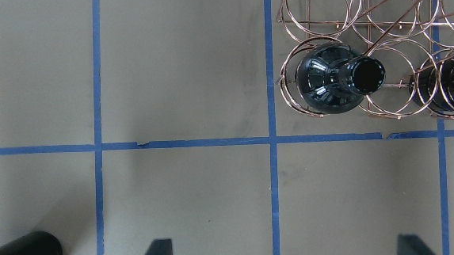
How much more forward travel do the fingers need to be level with the bottle near 335,77? [m] Leave out the unit. Answer: 0.169
How far is the bottle near 335,77 laterally from where the fingertips are? [m] Leave out the unit. Positive means left. Answer: -0.057
In the camera's picture, would you move the gripper up or down to point at the bottle near 335,77? Answer: up
